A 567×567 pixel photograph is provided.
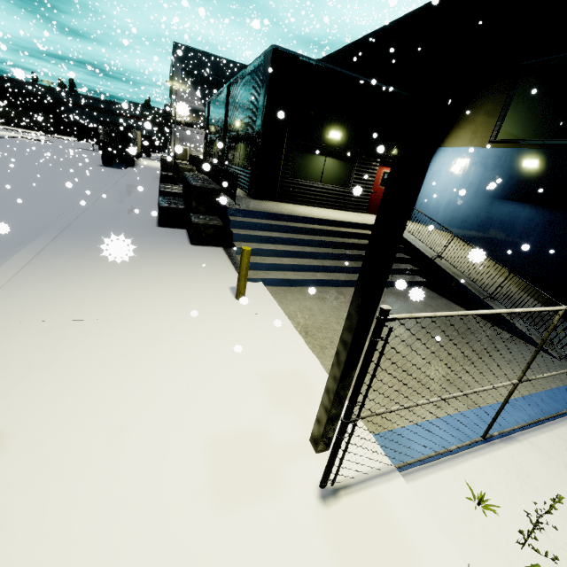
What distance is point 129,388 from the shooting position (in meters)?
3.50

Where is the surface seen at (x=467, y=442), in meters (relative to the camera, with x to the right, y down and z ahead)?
(2.43, 2.10, 3.75)

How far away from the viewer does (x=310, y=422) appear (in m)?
3.51

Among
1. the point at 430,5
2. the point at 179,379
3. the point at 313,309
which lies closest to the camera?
the point at 179,379

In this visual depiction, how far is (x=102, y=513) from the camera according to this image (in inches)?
90.9

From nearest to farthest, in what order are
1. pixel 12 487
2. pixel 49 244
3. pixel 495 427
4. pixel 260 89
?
pixel 12 487 → pixel 495 427 → pixel 49 244 → pixel 260 89

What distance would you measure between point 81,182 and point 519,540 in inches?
892

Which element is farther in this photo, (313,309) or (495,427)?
(313,309)

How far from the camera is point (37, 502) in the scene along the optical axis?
230 centimetres

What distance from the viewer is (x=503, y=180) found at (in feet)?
35.3

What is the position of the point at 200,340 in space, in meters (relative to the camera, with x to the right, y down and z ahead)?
(-1.35, 0.93, 4.63)

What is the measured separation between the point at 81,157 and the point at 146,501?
130 ft

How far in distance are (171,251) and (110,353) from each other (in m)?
4.76

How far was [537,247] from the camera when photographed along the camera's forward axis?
32.1ft

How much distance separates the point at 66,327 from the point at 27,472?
237cm

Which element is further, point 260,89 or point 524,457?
point 260,89

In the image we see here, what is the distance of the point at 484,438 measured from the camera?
3863 mm

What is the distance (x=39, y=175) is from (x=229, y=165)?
10451 millimetres

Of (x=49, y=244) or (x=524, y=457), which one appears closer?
(x=524, y=457)

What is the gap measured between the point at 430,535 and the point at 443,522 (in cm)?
38

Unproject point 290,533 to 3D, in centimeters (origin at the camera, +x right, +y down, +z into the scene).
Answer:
(6, 213, 241)

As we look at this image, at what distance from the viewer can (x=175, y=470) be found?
8.90 ft

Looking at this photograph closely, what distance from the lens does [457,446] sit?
3670 millimetres
